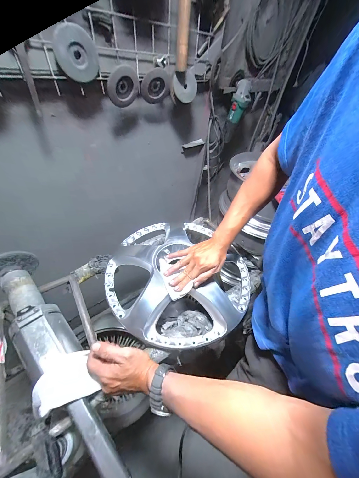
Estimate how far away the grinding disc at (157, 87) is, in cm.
56.7
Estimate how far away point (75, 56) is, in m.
0.412
